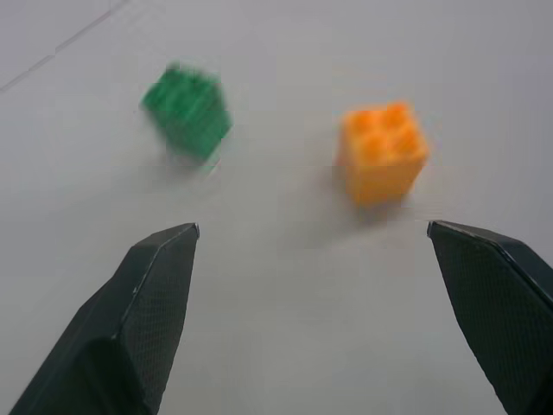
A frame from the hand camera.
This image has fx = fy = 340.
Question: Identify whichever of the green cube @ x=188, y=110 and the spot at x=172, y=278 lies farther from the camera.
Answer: The green cube @ x=188, y=110, it's more distant.

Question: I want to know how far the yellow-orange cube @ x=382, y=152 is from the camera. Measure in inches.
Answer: Maybe 5.9 in.

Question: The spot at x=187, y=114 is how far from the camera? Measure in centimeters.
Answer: Maybe 16.8 cm.

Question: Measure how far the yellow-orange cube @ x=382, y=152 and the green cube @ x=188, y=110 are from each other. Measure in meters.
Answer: Close to 0.095 m.

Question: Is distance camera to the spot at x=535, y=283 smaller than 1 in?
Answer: No.

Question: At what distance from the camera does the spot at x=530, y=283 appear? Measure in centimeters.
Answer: The depth is 6.4 cm.

